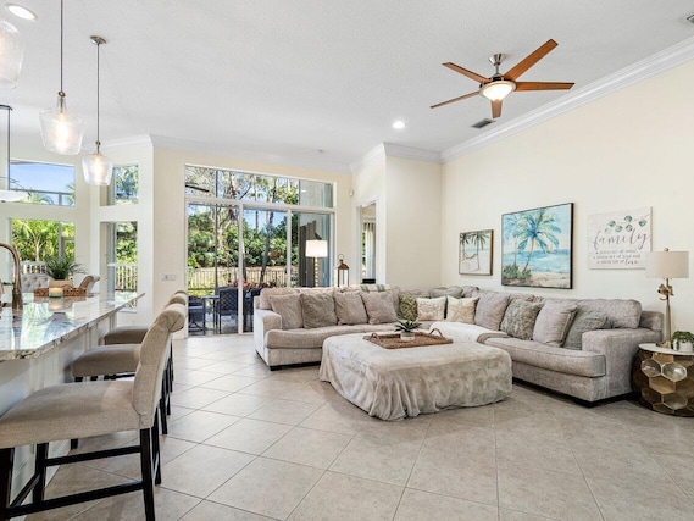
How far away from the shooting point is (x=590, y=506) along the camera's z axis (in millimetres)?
1800

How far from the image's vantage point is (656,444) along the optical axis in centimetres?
241

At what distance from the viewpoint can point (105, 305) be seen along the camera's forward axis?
2.57 metres

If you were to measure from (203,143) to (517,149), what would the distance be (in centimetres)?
489

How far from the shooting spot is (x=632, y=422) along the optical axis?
2.77m

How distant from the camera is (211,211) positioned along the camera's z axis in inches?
252

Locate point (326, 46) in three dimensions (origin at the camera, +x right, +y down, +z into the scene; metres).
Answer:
(-0.18, -1.95, 3.36)

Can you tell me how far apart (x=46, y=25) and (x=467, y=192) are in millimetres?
5293

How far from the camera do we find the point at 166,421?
280cm

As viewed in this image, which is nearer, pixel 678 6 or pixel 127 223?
pixel 678 6

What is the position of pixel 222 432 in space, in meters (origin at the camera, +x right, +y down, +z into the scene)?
(-0.90, 1.26, 2.72)

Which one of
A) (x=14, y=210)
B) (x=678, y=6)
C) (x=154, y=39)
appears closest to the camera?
(x=678, y=6)

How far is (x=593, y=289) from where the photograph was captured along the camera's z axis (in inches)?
156

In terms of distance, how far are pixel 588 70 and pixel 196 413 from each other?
4916 mm

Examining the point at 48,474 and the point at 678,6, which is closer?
the point at 48,474

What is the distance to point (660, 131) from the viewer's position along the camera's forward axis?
341cm

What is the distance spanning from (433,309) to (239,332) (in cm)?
343

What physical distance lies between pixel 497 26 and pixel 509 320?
298cm

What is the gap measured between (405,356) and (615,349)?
185 centimetres

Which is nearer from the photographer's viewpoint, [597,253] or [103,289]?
[597,253]

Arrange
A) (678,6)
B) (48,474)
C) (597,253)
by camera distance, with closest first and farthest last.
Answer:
(48,474) → (678,6) → (597,253)

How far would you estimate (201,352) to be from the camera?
521 cm

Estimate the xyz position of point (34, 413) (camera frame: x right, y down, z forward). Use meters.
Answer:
(-1.26, 0.62, 1.53)
